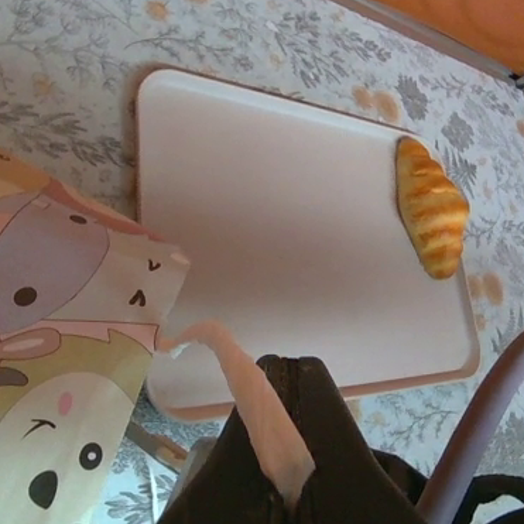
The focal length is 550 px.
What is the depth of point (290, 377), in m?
0.083
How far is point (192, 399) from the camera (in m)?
0.382
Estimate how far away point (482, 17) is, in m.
0.777
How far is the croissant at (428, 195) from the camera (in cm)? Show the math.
Actual size ≈ 15.0 cm
Opposite edges: (404, 137), (457, 265)
Apparent size = √((457 - 404)² + (265 - 137)²) = 139 px
Depth = focal length · actual size / apparent size = 550 · 15.0 / 139 = 59.4 cm
